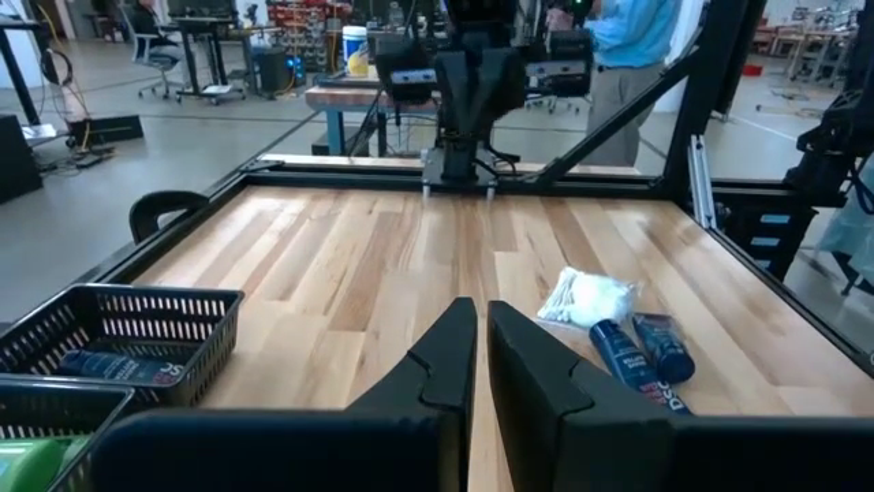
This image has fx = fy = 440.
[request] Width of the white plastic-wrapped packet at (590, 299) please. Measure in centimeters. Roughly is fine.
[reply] 8
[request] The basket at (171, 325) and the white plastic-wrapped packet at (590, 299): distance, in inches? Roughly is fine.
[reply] 15
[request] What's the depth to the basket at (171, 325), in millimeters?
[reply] 389
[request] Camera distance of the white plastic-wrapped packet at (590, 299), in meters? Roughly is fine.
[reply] 0.44
